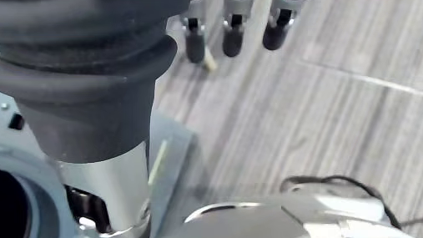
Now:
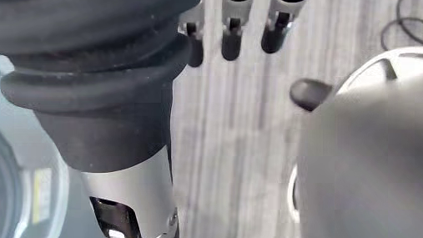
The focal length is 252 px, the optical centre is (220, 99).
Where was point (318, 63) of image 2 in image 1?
[409, 207]
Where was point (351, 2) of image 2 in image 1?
out of view
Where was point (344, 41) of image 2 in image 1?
out of view
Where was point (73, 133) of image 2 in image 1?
on the gripper
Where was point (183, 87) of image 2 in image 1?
[252, 173]
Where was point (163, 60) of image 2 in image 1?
on the gripper
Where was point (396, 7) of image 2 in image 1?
out of view
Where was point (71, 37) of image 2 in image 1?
on the gripper
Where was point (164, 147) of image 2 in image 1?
on the gripper
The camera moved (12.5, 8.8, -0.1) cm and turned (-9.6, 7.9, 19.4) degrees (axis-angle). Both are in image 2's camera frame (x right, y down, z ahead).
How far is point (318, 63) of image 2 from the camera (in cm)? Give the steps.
Same point in image 1: (409, 207)
Lens distortion: small
Without the rotation = (409, 207) rotated by (9.6, -7.9, -19.4) degrees = (370, 100)
Disparity in x = 370 - 318 = 52 px
Pixels from centre = 370 - 220 = 150 px
Depth = (focal length * move right - pixels from centre * move ahead) / disparity = (252 * 12.5 - 150 * (-0.1)) / 52 = (3150 - (-15)) / 52 = 3165 / 52 = 60.9 cm
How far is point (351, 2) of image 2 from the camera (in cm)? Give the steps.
Same point in image 1: out of view, so can't triangulate
Estimated depth ≈ 59.9 cm
